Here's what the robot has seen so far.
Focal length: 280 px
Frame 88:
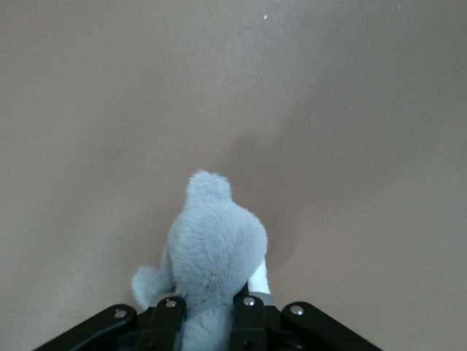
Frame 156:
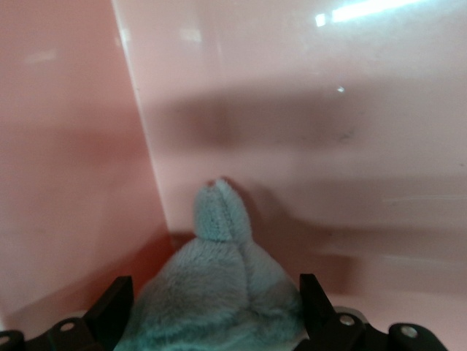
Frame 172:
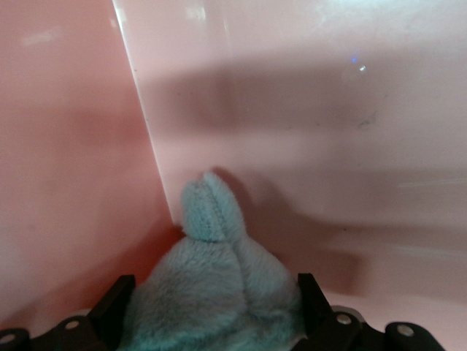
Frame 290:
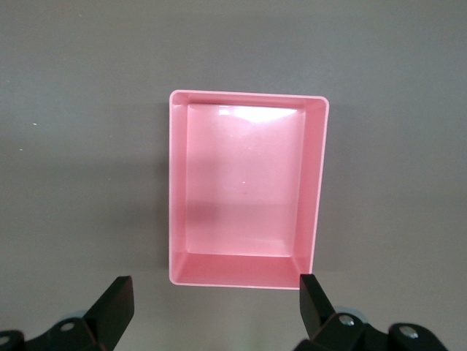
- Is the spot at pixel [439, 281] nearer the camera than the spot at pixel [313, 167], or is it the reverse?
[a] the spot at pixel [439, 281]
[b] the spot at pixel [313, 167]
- b
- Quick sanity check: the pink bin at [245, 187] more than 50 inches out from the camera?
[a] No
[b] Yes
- a
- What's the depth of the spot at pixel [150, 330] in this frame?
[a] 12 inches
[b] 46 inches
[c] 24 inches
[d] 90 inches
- c
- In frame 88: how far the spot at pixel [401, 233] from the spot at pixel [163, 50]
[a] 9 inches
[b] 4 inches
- a
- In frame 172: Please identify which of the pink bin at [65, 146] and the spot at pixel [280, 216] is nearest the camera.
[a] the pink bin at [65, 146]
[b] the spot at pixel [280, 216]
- a
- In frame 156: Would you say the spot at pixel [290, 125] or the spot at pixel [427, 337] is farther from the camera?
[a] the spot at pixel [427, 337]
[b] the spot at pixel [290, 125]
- b
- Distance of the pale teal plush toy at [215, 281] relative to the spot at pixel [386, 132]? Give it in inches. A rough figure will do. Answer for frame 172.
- 4 inches
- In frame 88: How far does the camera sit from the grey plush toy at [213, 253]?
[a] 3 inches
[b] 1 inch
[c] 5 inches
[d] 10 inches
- c
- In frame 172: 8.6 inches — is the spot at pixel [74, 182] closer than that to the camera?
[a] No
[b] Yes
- b
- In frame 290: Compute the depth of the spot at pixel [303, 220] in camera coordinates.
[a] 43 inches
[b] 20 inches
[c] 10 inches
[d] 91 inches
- b
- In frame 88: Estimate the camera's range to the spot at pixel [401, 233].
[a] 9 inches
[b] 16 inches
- a
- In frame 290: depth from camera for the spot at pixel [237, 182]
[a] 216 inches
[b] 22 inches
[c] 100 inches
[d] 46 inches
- b
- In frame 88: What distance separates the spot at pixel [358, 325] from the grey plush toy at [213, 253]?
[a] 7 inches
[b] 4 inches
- a
